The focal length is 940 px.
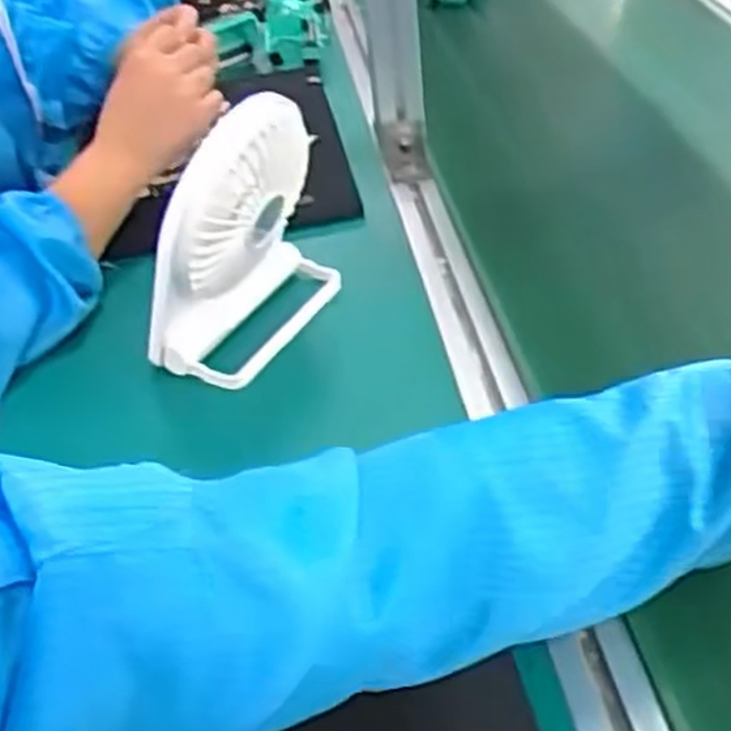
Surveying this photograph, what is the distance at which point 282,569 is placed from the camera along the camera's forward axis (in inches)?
12.50

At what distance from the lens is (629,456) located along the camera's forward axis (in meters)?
0.380

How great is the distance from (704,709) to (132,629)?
10.26 inches

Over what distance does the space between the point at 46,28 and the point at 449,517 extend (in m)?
0.886

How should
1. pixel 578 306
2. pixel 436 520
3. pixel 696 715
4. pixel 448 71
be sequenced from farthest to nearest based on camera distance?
pixel 448 71, pixel 578 306, pixel 696 715, pixel 436 520

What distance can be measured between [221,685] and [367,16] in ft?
3.643

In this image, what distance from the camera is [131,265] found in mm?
751

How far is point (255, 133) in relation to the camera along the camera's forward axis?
55.9 centimetres

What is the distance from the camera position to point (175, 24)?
2.631ft

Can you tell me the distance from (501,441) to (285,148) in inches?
11.51

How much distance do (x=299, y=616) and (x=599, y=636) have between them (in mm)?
169

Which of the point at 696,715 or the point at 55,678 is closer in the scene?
the point at 55,678

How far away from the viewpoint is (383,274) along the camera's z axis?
735 mm

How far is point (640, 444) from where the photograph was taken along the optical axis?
1.255ft

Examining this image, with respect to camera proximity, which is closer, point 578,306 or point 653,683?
point 653,683

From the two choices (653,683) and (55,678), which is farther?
(653,683)

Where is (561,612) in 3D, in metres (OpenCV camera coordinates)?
(0.083, 0.104, 0.384)

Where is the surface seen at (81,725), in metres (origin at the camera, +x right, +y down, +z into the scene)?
(-0.085, 0.108, 0.279)

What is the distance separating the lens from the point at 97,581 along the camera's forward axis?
0.282 m

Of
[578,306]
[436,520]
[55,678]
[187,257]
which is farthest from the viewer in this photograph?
[578,306]

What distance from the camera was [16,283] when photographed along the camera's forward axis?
2.193ft

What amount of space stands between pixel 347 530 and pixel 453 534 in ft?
0.142

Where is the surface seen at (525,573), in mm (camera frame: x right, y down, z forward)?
(64, 83, 367)
